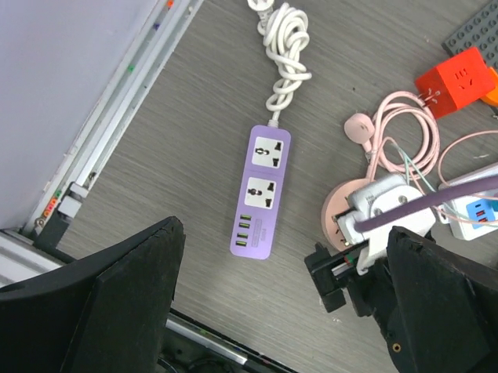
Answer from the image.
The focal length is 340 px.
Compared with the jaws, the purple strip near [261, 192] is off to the left.
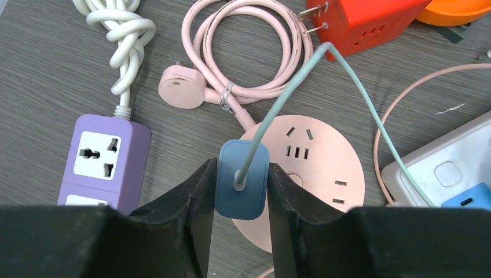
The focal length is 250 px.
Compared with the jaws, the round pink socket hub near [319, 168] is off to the right.
